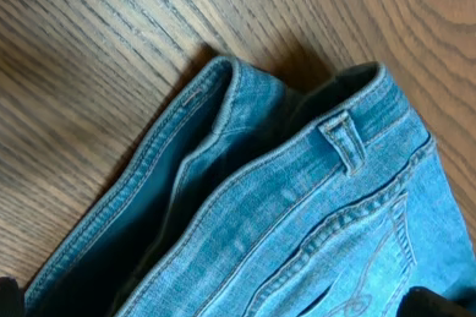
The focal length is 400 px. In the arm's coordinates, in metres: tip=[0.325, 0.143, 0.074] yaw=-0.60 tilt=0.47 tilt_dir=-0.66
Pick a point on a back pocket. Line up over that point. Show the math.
Back pocket: at (324, 300)
Spot straight below the gripper: (115, 154)
Error right in the image ≈ 0.113 m
Error up in the image ≈ -0.116 m
Image right, in the arm's axes = (cos(yaw), sin(yaw)) = (cos(-0.60), sin(-0.60)) = (0.825, -0.565)
Image up, in the arm's axes = (-sin(yaw), cos(yaw)) = (0.565, 0.825)
Move = error right × image right + error up × image up = 0.113 × (0.825, -0.565) + (-0.116) × (0.565, 0.825) = (0.028, -0.160) m
New position = tip + move = (0.325, 0.143) + (0.028, -0.160) = (0.353, -0.017) m
Distance to move = √(0.028² + (-0.160)²) = 0.162 m
Already lined up (within 0.02 m)? 0.162 ≥ 0.02, so no
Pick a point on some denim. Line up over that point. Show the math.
Denim: at (231, 273)
Spot straight below the gripper: (115, 154)
Error right in the image ≈ 0.039 m
Error up in the image ≈ -0.053 m
Image right, in the arm's axes = (cos(yaw), sin(yaw)) = (cos(-0.60), sin(-0.60)) = (0.825, -0.565)
Image up, in the arm's axes = (-sin(yaw), cos(yaw)) = (0.565, 0.825)
Move = error right × image right + error up × image up = 0.039 × (0.825, -0.565) + (-0.053) × (0.565, 0.825) = (0.002, -0.066) m
New position = tip + move = (0.325, 0.143) + (0.002, -0.066) = (0.327, 0.077) m
Distance to move = √(0.002² + (-0.066)²) = 0.066 m
Already lined up (within 0.02 m)? 0.066 ≥ 0.02, so no
